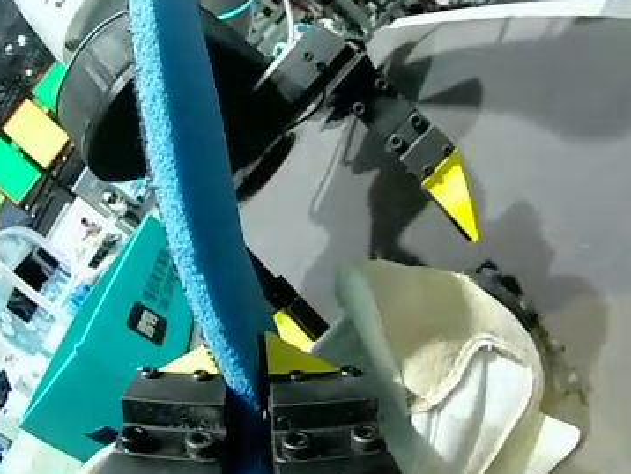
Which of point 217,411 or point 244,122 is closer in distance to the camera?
point 217,411

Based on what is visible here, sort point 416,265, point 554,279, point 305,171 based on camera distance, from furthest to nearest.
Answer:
point 305,171, point 416,265, point 554,279

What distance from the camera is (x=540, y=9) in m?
0.314

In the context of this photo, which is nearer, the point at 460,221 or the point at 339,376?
the point at 339,376

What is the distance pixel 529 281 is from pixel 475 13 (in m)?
0.449

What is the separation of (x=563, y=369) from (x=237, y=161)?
185 mm

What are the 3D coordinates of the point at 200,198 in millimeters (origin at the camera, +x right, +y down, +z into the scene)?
(-24, -8, 75)

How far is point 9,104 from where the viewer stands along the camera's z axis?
4.635m

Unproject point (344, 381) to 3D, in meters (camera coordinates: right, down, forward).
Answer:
(0.008, 0.036, 0.088)

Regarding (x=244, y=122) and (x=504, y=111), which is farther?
(x=504, y=111)

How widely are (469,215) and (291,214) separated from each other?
38.8cm

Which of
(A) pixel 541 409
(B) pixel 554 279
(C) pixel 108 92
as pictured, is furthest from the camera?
(B) pixel 554 279

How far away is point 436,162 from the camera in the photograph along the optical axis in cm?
14.1

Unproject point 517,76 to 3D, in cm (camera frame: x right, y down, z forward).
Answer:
(19.7, -14.3, 29.4)

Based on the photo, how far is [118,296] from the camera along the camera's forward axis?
17.58 inches

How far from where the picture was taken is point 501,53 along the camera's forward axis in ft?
1.101

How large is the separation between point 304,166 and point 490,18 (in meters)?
0.375

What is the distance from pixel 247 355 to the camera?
89 mm

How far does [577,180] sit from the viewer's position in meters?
0.192

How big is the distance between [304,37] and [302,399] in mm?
130

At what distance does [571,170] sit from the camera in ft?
0.656

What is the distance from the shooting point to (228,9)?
27.1 cm

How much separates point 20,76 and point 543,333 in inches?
291.51
